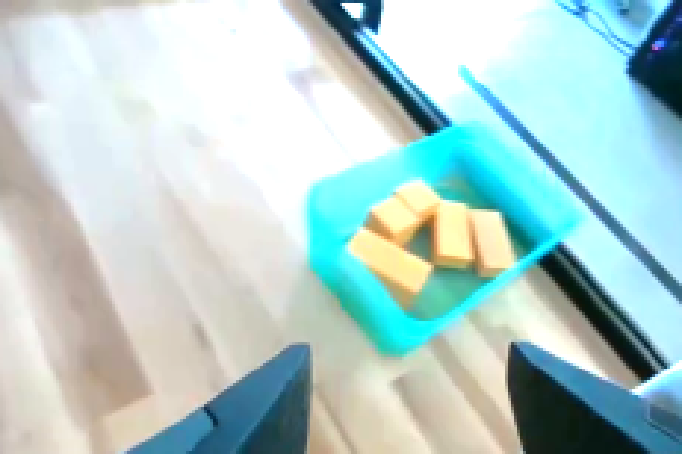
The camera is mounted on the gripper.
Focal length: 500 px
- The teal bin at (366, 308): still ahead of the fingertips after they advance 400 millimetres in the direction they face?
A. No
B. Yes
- A
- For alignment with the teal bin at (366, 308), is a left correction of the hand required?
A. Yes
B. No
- A
